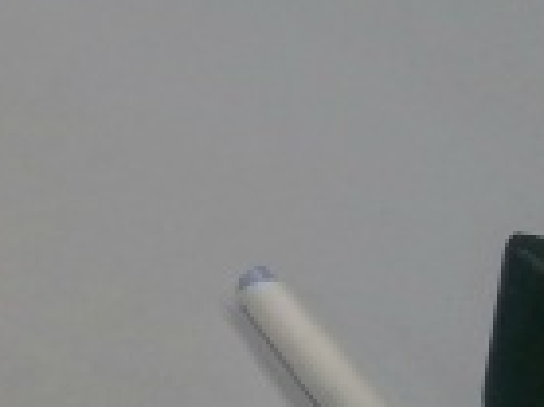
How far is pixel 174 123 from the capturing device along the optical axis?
0.972 ft

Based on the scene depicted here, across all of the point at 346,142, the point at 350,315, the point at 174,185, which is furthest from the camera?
the point at 346,142

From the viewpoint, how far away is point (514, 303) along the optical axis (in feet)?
0.327

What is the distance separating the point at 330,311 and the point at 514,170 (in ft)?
0.307

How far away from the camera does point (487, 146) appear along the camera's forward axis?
0.302 metres

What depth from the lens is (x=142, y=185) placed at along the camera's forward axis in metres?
0.267

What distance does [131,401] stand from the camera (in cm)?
20.2

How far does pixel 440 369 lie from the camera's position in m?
0.221

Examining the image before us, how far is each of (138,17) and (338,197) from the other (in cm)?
13.7

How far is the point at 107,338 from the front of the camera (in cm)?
21.7

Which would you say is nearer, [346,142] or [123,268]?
[123,268]

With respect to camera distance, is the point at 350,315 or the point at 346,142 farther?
the point at 346,142

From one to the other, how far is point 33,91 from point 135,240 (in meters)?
0.092

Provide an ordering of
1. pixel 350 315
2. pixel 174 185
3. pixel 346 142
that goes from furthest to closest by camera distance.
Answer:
1. pixel 346 142
2. pixel 174 185
3. pixel 350 315

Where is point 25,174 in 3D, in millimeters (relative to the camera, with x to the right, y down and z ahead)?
(-80, -10, 267)

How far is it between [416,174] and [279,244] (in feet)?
0.190

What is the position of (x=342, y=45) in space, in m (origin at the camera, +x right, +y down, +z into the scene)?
(0.026, -0.063, 0.350)

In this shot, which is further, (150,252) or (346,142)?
(346,142)

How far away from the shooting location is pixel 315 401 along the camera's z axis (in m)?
0.204

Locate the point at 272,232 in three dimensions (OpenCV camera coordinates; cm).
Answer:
(-0.1, 0.9, 25.6)

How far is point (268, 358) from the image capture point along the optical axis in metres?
0.218

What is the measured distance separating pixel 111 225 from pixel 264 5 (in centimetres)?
15.7

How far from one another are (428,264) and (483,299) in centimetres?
1.8
